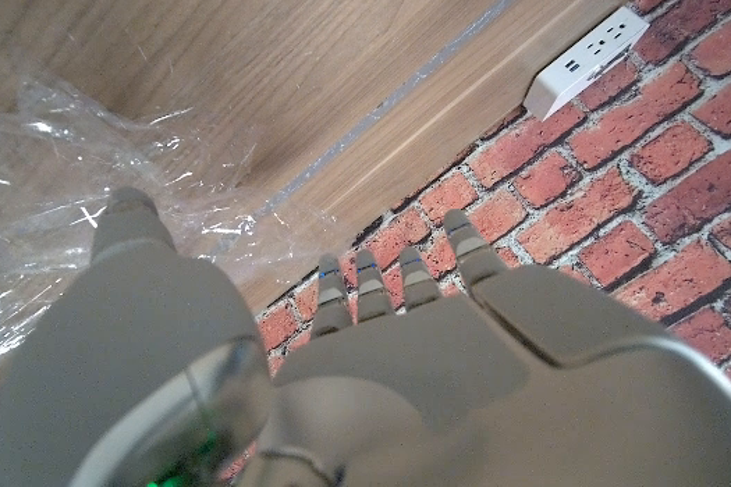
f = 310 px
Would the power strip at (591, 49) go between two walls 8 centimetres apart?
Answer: Yes.
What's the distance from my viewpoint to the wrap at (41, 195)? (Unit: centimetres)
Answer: 18.1 centimetres or so.
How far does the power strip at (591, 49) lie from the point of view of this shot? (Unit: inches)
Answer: Estimated at 17.1 inches.
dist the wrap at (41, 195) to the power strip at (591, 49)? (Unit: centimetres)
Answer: Around 63.6 centimetres.
